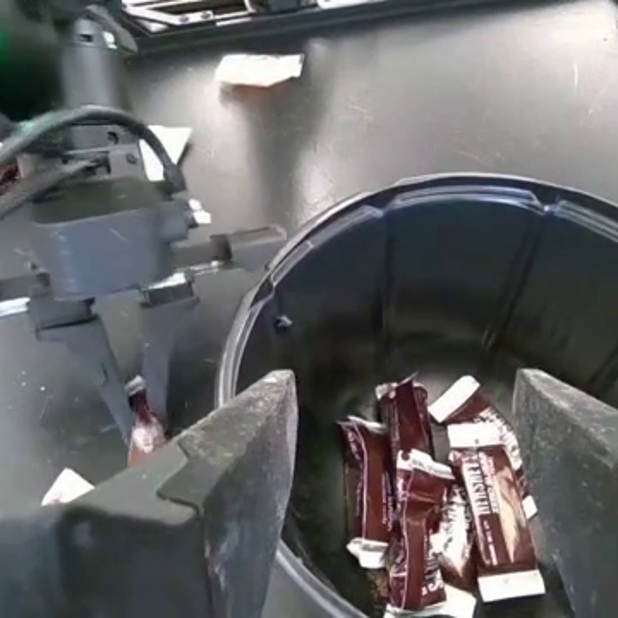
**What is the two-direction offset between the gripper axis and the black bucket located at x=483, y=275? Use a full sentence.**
It's 5.0 centimetres right and 2.3 centimetres down in the gripper's frame.

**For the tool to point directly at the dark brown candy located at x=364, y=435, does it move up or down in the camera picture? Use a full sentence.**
For pointing at the dark brown candy located at x=364, y=435, the required shift in the wrist image is down.

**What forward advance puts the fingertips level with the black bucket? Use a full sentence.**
The axial distance from the jaws to the black bucket is 15.3 centimetres.

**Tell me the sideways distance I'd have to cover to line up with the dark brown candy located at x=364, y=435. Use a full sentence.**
Laterally, the dark brown candy located at x=364, y=435 lies away from the gripper tips by 0.5 centimetres left.

